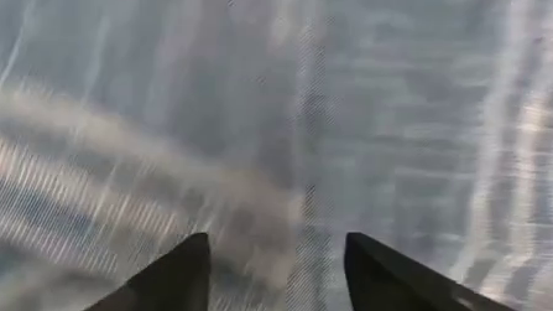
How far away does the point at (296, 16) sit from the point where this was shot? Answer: I'd estimate 12.1 centimetres.
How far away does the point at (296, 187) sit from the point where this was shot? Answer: I'd estimate 12.2 centimetres.
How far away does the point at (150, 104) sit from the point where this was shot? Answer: I'd estimate 10.9 centimetres.
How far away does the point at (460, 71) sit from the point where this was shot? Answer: I'd estimate 13.7 centimetres.
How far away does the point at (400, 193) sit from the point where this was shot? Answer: I'd estimate 13.2 centimetres.
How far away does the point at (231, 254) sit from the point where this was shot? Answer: I'd estimate 11.6 centimetres.
